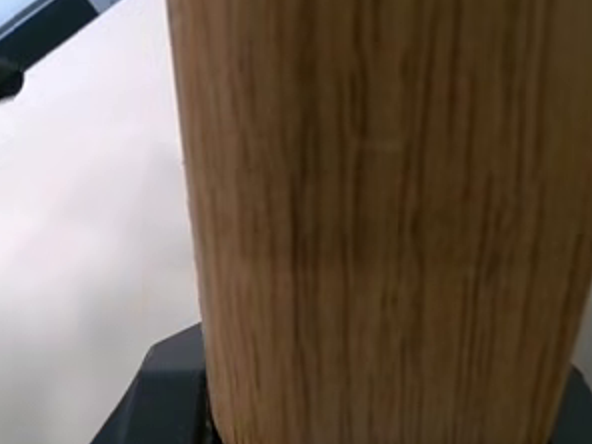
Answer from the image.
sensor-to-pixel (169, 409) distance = 67 millimeters.
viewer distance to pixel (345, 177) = 54 millimeters.
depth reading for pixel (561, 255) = 56 millimeters.
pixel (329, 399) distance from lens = 60 millimeters.
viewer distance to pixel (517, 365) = 59 millimeters.
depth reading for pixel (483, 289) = 57 millimeters.
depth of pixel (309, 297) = 57 millimeters.
